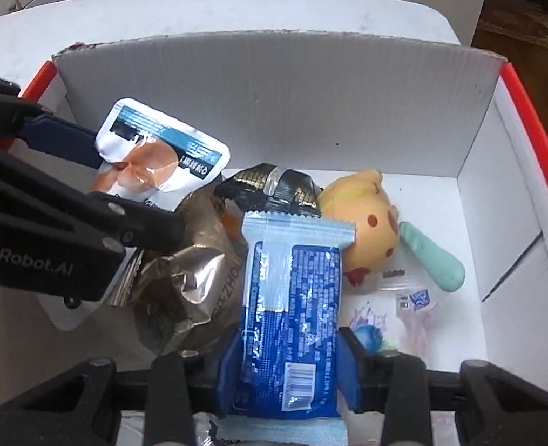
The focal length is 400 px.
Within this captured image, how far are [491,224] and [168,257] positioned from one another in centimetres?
18.0

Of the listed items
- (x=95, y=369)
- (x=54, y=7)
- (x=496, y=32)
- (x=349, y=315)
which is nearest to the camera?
(x=95, y=369)

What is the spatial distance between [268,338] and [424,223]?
159 millimetres

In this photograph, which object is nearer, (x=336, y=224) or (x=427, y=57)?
(x=336, y=224)

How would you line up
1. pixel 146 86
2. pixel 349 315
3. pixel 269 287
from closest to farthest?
pixel 269 287 < pixel 349 315 < pixel 146 86

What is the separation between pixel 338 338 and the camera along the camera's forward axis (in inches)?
5.26

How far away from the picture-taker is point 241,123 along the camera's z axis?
9.93 inches

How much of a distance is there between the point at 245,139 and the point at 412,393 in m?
0.21

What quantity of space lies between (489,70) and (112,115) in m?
0.21

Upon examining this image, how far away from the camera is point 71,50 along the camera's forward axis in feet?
0.68

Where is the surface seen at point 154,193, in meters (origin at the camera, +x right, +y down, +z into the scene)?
(-0.058, -0.014, 0.190)

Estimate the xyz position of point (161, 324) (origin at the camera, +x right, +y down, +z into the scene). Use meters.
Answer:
(-0.051, 0.045, 0.174)

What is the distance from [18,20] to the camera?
510 millimetres

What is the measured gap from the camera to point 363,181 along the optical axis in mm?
215

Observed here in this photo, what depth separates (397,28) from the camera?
1.340 ft

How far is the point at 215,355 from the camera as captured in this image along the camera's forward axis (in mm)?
108

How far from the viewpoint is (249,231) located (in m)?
0.17

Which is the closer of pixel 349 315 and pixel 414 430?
pixel 414 430

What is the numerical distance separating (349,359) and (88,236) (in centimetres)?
8.1

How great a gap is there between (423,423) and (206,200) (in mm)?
151

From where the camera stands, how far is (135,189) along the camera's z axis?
185mm

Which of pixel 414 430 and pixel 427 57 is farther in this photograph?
pixel 427 57

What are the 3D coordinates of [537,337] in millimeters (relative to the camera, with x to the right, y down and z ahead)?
(121, 51, 151)
